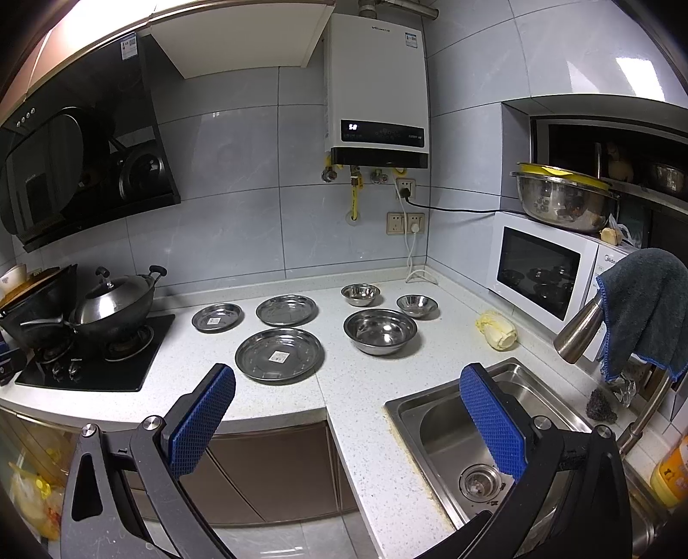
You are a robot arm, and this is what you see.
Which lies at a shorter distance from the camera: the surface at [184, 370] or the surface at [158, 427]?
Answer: The surface at [158, 427].
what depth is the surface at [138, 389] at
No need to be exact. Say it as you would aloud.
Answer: Forty-nine centimetres.
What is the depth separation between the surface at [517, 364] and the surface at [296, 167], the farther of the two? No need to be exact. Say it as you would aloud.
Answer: Thirty-one centimetres.
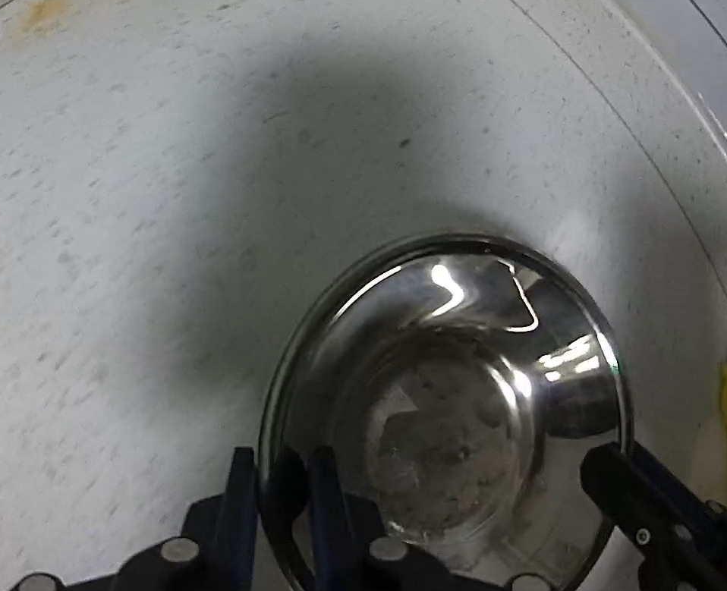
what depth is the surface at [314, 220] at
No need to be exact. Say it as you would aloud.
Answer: Seventeen centimetres.
